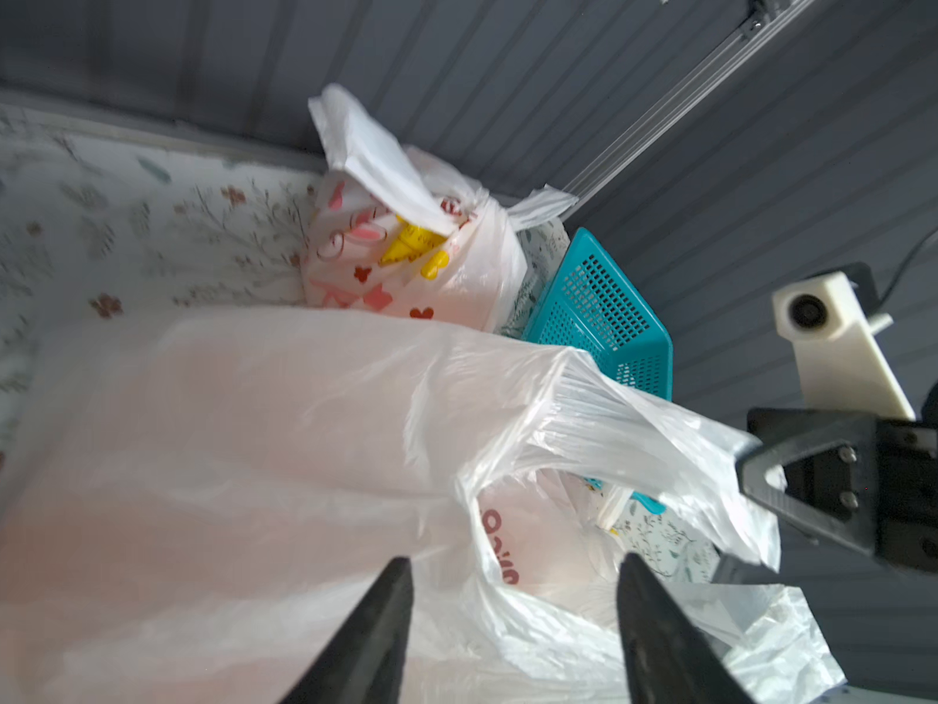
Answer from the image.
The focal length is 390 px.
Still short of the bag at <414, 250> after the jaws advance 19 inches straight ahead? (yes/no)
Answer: no
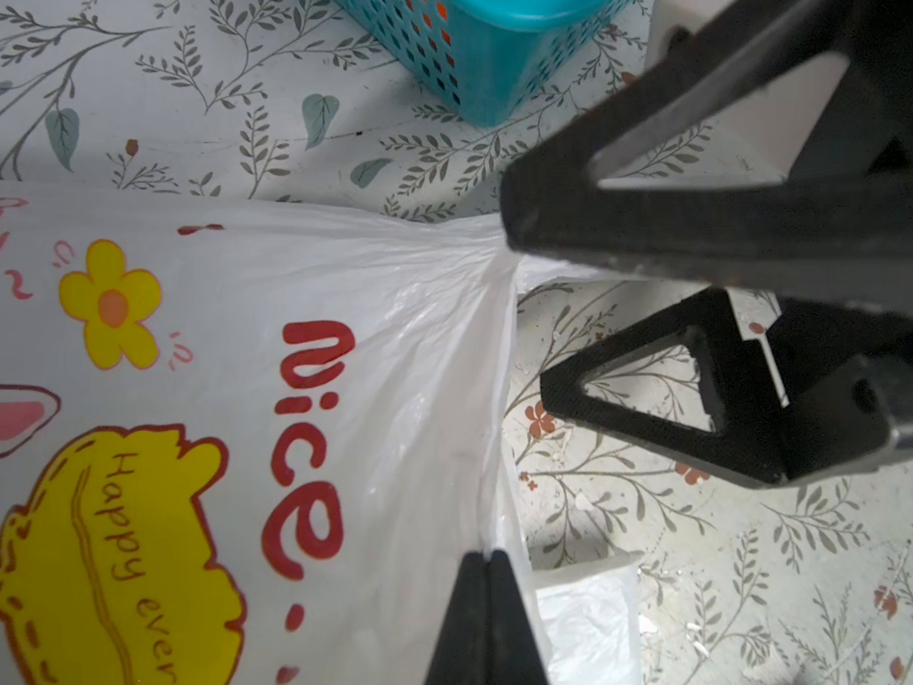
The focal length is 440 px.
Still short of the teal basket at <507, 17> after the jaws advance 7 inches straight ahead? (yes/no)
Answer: no
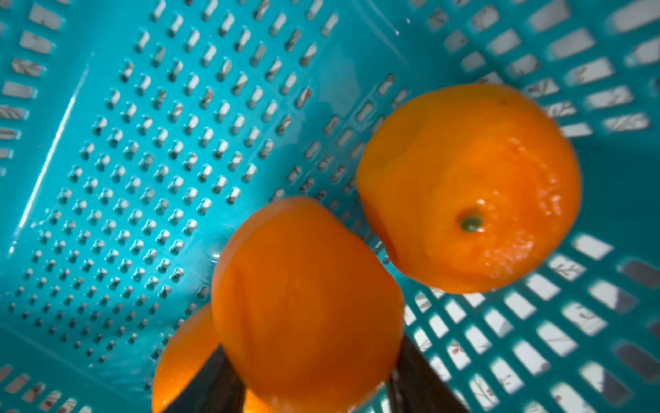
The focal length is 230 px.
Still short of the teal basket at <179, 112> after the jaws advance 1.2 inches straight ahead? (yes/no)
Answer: yes
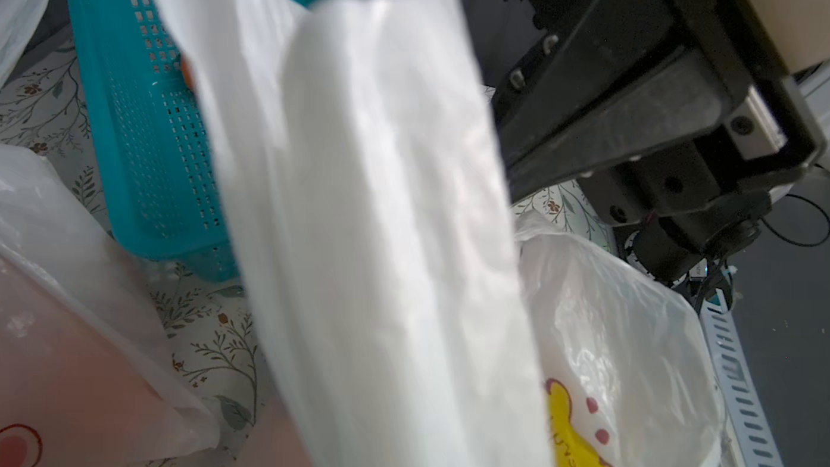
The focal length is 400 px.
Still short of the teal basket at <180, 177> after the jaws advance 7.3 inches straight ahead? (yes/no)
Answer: yes
